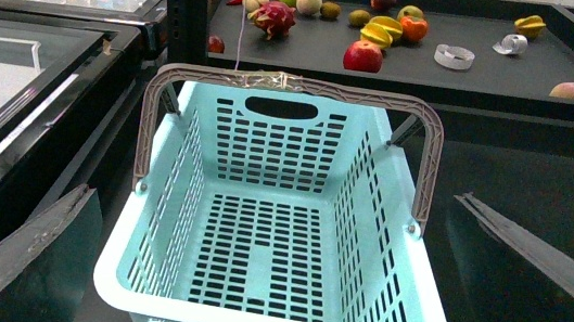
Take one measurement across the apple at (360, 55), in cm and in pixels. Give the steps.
Actual size: about 9.6 cm
Opposite edges: (345, 53), (382, 58)
Size in pixels = sqrt((382 - 345)^2 + (58 - 53)^2) = 37 px
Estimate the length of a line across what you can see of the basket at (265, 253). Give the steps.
Actual size: about 29.2 cm
Opposite edges: (117, 221), (425, 221)
Size in pixels = 425 - 117 = 308 px
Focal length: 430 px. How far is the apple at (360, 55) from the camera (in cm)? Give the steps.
Distance from the camera = focal length * actual size / size in pixels = 430 * 9.6 / 37 = 111.6 cm
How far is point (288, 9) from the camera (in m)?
1.300
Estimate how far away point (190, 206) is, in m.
0.631
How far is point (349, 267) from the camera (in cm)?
55.8
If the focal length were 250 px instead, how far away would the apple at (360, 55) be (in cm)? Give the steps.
Distance from the camera = focal length * actual size / size in pixels = 250 * 9.6 / 37 = 64.9 cm
